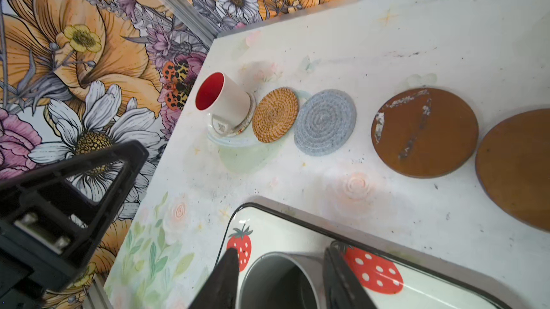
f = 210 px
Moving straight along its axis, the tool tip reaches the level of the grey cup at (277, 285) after 3.2 in.
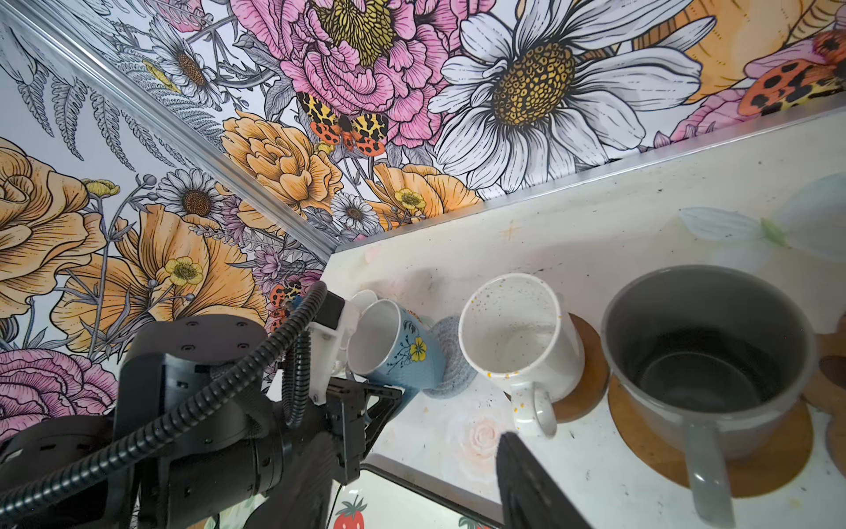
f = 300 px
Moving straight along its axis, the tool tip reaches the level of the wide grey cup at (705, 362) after 4.4 in.
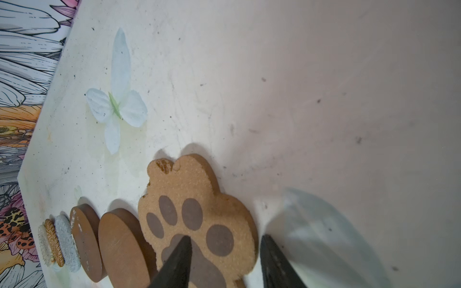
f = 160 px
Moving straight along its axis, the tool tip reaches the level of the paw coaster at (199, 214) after 0.8 in.
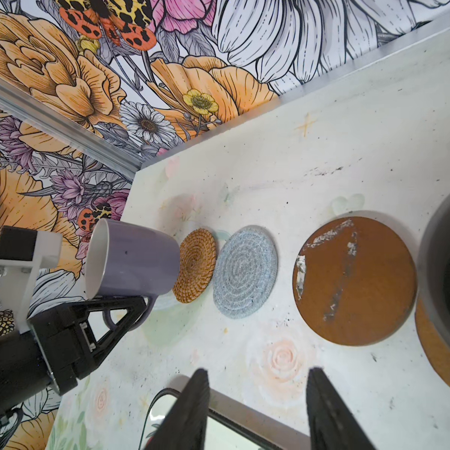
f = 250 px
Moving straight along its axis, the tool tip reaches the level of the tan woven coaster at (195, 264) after 10.4 in.
